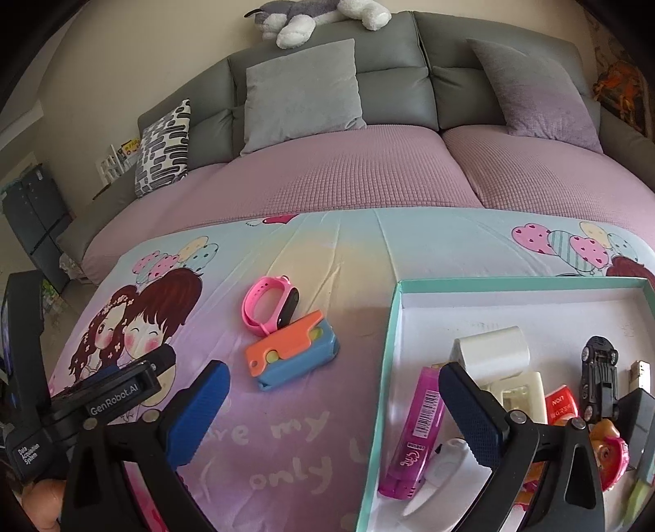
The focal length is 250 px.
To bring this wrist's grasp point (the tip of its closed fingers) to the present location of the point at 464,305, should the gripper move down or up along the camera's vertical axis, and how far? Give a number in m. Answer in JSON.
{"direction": "up", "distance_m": 0.024}

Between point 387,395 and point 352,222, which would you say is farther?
point 352,222

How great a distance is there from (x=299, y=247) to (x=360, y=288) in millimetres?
97

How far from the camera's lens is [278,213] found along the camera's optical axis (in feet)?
1.276

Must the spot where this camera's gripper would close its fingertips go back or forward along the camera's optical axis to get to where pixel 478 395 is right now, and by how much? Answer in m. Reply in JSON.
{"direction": "back", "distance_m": 0.054}

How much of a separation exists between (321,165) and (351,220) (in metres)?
0.233

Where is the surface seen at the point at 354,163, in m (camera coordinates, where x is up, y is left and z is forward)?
(0.237, -0.042, 0.433)

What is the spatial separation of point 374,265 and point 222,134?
0.992 m

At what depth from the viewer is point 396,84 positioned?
595 millimetres

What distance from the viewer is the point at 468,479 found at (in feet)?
0.299

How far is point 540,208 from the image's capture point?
0.275 meters

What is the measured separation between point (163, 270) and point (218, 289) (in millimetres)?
148

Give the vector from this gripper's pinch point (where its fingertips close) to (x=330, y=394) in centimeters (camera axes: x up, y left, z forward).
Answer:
(-3.7, 0.2, 3.6)

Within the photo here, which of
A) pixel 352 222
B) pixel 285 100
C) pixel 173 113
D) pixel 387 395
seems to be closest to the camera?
pixel 387 395

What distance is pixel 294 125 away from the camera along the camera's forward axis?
0.617 m

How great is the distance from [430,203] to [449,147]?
1.270 feet

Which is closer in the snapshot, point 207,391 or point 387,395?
point 207,391

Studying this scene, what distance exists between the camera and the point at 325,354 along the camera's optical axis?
0.573 feet

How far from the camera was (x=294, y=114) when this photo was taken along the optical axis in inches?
23.69

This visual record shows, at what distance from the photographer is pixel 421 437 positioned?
0.109m

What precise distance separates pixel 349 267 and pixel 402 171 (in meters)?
0.257

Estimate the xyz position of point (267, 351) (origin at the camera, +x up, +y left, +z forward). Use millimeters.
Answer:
(-46, 48, 180)

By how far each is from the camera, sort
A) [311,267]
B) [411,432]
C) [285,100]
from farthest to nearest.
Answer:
[285,100] → [311,267] → [411,432]

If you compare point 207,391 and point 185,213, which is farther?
point 185,213

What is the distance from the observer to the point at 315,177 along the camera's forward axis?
1.391 feet

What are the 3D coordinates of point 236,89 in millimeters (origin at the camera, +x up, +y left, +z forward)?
(879, 418, 787)

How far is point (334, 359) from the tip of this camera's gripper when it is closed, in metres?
0.056
